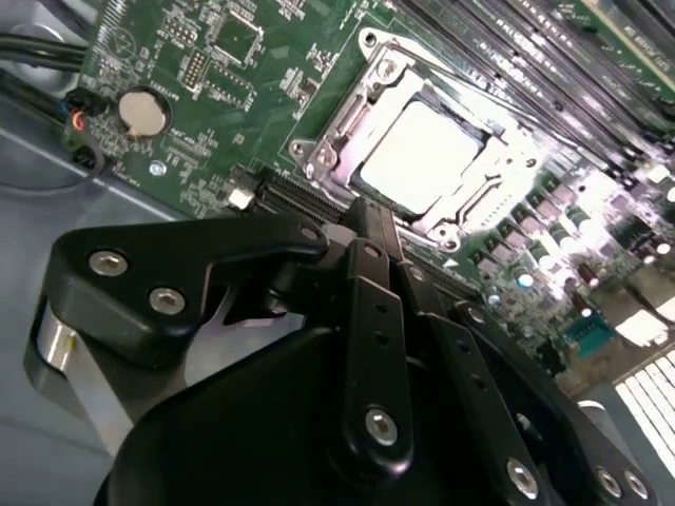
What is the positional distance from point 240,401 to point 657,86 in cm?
20.2

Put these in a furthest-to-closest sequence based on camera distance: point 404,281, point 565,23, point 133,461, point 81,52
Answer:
point 81,52
point 565,23
point 404,281
point 133,461

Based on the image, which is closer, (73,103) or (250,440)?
(250,440)

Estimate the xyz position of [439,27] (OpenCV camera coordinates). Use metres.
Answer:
(0.041, -0.088, 0.165)

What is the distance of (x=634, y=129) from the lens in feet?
0.604

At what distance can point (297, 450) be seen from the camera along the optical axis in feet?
0.209

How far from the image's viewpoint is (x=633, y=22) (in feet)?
0.539

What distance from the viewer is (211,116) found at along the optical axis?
0.621 feet

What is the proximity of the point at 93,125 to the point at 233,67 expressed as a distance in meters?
0.074

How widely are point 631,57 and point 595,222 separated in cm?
9.1

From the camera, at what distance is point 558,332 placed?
10.22 inches

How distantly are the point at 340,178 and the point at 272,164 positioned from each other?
0.110 ft

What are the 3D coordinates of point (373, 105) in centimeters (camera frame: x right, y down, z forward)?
(1.6, -6.2, 17.9)

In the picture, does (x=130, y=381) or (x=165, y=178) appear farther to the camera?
(x=165, y=178)

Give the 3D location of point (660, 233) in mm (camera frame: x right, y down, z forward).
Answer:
(171, -9, 218)

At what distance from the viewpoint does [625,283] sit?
0.231 metres

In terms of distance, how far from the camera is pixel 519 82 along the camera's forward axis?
17.6cm

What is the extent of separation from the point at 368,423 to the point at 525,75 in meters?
0.167

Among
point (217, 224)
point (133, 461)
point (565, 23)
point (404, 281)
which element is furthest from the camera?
point (565, 23)

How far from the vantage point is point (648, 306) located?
21.7 cm

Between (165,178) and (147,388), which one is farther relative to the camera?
(165,178)

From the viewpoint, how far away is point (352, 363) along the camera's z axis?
0.244 feet

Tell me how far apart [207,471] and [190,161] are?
6.76 inches
